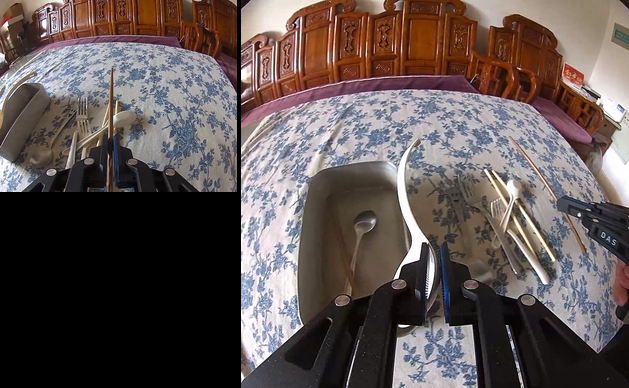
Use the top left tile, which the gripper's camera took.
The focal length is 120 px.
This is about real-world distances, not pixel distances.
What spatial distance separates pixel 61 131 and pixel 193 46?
77.4cm

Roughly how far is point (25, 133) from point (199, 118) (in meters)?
0.377

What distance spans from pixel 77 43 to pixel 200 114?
1.176m

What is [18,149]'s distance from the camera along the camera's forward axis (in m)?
0.168

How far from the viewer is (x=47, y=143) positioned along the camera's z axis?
194 millimetres

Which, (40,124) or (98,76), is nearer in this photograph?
(40,124)

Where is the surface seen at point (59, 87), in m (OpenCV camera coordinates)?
(-0.176, -0.030, 0.329)

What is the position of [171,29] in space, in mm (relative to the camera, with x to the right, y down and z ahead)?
(503, -638, 928)

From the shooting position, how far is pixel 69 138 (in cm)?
20.2

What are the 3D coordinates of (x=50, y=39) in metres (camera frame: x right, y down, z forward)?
(-0.938, -0.837, 1.369)

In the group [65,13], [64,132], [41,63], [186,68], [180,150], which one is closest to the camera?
[180,150]

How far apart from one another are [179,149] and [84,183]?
17.3cm

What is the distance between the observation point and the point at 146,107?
243mm

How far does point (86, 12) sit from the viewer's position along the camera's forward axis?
107.6 cm

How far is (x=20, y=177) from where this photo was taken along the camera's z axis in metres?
0.133

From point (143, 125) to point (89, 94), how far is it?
149mm

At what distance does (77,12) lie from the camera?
1.095 metres

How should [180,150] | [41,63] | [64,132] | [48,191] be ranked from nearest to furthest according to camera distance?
[48,191] → [180,150] → [64,132] → [41,63]

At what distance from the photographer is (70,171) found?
0.060m

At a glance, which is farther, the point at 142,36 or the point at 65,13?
the point at 65,13

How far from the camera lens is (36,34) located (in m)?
1.380

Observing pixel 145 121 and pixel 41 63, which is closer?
pixel 145 121

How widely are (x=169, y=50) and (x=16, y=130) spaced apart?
1.909 feet
